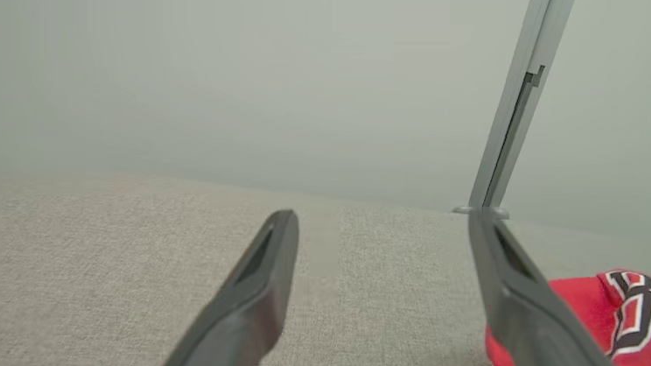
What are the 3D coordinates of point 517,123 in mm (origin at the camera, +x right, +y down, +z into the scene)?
(313, -95, 669)

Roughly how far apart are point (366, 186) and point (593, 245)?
1.228ft

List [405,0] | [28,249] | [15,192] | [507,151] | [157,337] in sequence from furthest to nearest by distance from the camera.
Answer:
[507,151]
[405,0]
[15,192]
[28,249]
[157,337]

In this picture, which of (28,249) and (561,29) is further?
(561,29)

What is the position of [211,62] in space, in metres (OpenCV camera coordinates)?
(-0.158, -0.169, 0.631)

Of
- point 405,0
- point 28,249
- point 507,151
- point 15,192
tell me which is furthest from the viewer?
point 507,151

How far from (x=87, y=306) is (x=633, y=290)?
0.968 feet

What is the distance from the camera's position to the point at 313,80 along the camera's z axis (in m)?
0.639

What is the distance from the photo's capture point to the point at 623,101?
2.088ft

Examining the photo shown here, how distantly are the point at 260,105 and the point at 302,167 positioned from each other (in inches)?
4.59

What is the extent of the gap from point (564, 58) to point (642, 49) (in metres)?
0.125

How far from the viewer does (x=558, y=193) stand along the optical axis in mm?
721

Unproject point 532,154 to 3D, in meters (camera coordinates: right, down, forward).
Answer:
(0.350, -0.046, 0.692)

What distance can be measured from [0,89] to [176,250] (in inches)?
19.83

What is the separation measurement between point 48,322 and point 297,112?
0.451m

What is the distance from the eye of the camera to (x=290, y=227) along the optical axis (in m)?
0.100

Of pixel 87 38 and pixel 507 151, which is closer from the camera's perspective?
pixel 87 38

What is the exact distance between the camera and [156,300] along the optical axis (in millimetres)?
283

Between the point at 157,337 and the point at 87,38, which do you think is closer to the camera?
the point at 157,337

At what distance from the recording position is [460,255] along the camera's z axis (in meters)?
0.359

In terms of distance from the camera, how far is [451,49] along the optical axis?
612 millimetres

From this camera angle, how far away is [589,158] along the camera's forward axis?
0.686 metres

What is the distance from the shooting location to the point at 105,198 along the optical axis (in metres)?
0.395
